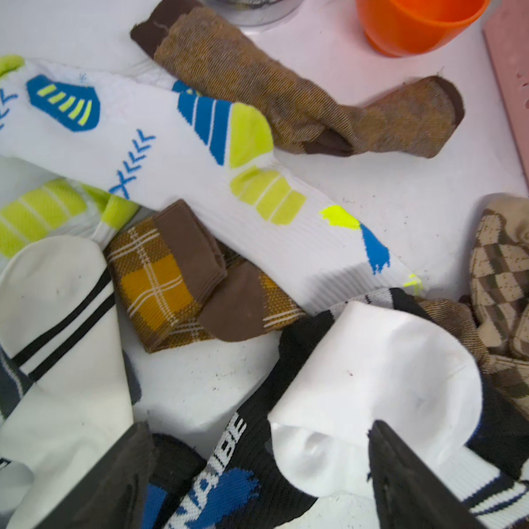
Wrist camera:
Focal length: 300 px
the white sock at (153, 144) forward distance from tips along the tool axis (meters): 0.16
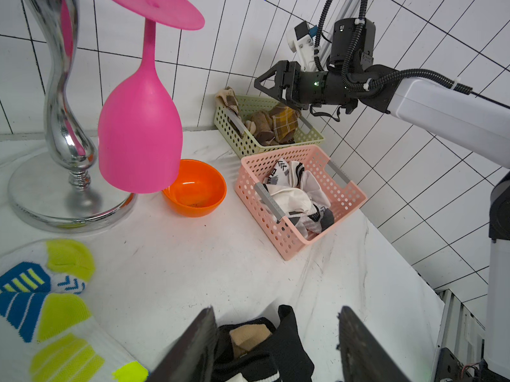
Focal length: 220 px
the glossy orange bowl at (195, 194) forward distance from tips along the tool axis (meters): 0.31
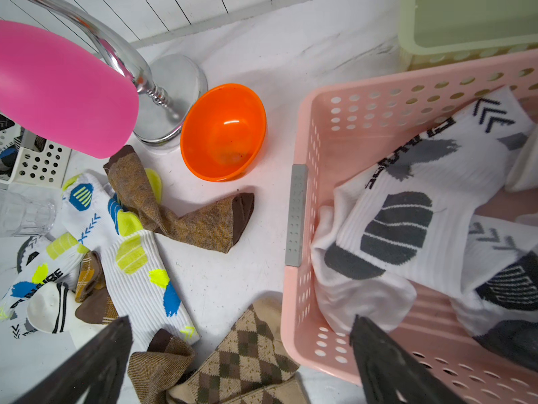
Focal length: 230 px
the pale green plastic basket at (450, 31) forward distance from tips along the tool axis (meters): 0.22
